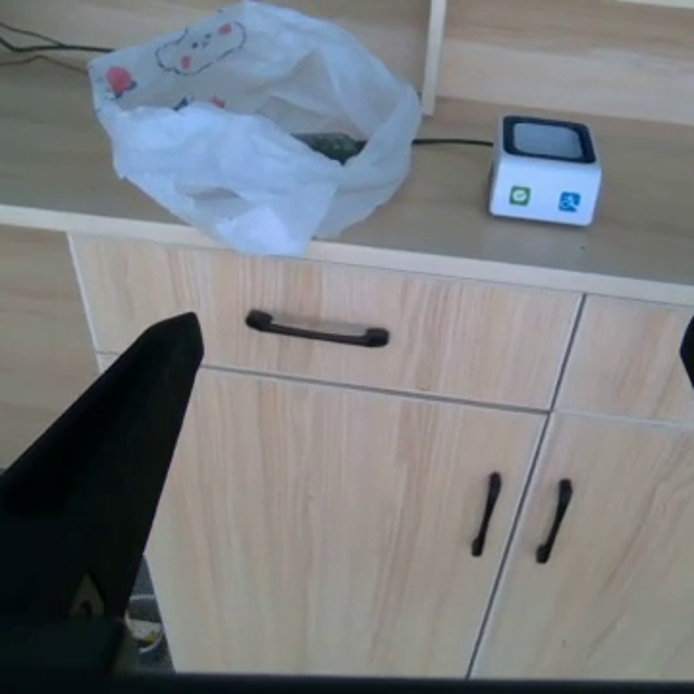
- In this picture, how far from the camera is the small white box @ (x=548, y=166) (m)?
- It's roughly 0.549 m from the lens.
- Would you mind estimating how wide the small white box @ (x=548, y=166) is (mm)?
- It's about 91 mm across.
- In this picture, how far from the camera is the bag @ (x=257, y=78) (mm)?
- Looks like 671 mm.
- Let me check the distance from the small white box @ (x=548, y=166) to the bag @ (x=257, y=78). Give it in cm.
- approx 33.3 cm
